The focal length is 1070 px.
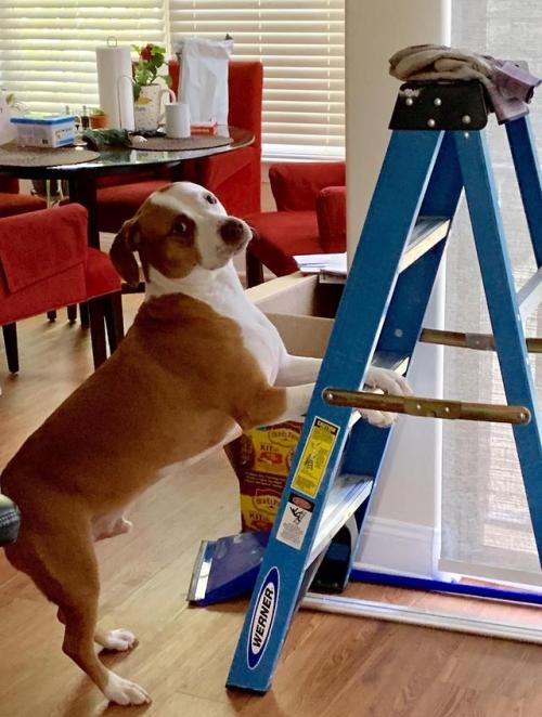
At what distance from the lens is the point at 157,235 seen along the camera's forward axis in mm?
1884

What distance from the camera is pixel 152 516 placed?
9.42 feet

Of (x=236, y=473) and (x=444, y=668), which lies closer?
(x=444, y=668)

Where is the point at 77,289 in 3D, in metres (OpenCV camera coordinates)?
(-0.65, -0.23, 3.58)

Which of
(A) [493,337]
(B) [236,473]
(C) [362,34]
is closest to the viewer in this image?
(A) [493,337]

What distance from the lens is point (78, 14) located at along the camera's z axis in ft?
18.7

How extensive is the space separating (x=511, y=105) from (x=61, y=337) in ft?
10.2

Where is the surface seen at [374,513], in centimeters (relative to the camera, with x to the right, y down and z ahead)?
(24, 36, 250)

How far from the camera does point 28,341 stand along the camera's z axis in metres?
4.51

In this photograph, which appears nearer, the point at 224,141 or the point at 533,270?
the point at 533,270

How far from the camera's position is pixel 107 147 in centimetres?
411

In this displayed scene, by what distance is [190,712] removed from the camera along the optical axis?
2.01 meters

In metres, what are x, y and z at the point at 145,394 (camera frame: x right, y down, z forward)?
(-0.23, 0.07, 1.95)

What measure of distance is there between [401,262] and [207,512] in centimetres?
129

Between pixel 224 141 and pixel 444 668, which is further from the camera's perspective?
pixel 224 141

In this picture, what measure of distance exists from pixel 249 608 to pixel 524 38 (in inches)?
48.5

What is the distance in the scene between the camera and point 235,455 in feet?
8.48

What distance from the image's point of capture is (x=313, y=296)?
9.58ft

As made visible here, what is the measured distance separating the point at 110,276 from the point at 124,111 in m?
0.97

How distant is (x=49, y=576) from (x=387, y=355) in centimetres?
78

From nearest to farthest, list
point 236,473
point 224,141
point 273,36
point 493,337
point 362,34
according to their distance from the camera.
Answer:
point 493,337
point 362,34
point 236,473
point 224,141
point 273,36

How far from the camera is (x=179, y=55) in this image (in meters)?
4.38

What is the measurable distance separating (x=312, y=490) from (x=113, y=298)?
2143 millimetres
